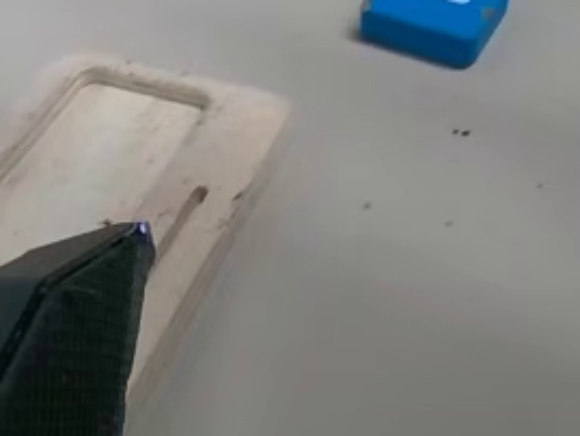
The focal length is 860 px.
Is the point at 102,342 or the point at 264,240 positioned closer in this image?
the point at 102,342

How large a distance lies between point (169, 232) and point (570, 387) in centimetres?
8.3

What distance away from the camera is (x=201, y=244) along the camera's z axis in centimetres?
17.1

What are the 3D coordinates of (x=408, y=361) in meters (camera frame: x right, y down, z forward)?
(0.021, 0.026, 0.152)

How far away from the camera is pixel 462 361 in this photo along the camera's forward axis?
0.497ft

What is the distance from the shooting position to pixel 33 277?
82 millimetres

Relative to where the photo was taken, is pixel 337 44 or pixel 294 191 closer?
pixel 294 191

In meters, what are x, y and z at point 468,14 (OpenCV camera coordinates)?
(0.045, -0.051, 0.209)

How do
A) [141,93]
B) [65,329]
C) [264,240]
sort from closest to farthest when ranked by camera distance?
[65,329]
[264,240]
[141,93]

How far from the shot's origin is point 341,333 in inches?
6.18

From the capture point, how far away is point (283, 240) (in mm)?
173

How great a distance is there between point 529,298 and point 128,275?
8.9 centimetres

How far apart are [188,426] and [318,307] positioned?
0.03 metres

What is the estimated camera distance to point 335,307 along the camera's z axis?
6.34 inches

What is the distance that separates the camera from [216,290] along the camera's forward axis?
0.17m

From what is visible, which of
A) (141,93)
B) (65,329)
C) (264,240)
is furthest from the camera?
(141,93)

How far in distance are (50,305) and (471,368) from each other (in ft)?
0.30

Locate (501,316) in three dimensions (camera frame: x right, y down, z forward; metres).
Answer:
(0.040, 0.018, 0.157)

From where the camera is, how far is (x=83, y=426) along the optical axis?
3.23 inches

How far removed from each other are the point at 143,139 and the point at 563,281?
9.7 cm

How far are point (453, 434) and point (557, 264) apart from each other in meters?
0.04

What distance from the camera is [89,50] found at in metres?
0.22
